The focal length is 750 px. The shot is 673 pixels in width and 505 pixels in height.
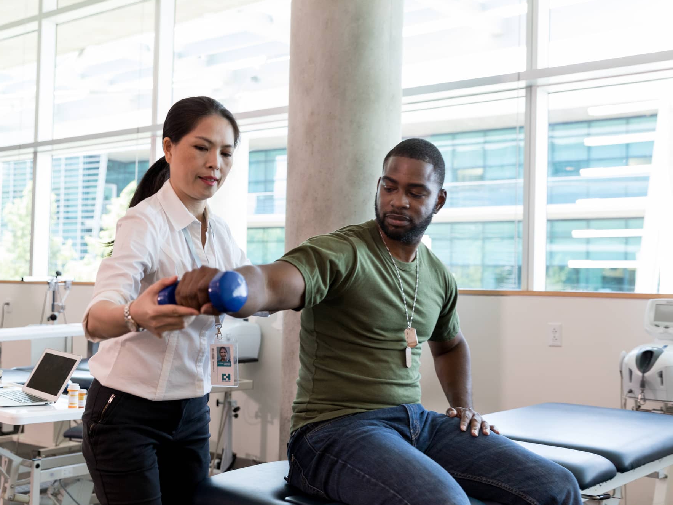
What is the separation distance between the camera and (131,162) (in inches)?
233

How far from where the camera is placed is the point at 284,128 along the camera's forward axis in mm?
5058

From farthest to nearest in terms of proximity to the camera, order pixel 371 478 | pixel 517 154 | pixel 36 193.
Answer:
pixel 36 193 > pixel 517 154 > pixel 371 478

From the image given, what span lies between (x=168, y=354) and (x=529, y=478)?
2.74 feet

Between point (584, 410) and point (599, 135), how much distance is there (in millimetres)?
1589

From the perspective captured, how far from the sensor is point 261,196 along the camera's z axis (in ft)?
17.0

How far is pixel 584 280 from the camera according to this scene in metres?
3.75

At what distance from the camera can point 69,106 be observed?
6468 millimetres

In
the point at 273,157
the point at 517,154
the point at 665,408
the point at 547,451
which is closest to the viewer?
the point at 547,451

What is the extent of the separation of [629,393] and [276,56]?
3.30 m

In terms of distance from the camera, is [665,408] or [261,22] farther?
[261,22]

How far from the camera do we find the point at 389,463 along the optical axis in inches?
58.5

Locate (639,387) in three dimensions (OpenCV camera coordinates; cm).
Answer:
(120, 54, 294)

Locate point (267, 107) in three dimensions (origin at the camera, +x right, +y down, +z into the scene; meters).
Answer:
(-0.46, -0.98, 5.05)

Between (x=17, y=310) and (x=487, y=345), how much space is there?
14.2 feet

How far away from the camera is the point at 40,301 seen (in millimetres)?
6129

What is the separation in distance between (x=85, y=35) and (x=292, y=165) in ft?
12.1

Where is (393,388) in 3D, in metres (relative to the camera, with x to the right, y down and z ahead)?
(0.13, 0.30, 1.67)

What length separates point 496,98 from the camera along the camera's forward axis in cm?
405

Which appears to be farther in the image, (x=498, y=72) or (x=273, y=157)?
(x=273, y=157)

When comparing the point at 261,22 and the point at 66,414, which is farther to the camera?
the point at 261,22

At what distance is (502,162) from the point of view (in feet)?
13.1

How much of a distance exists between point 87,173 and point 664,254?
4.62 metres
